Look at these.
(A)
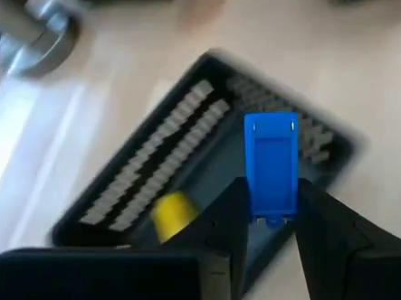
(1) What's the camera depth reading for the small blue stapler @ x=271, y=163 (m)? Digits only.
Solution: 0.094
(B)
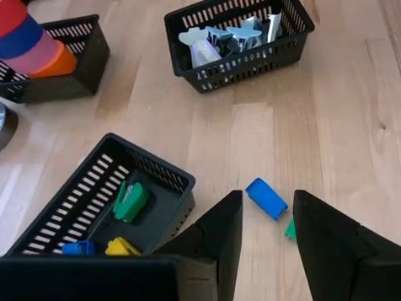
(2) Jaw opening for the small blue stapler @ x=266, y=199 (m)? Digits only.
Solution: 0.020
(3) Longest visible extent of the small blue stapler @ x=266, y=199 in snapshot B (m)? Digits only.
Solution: 0.039
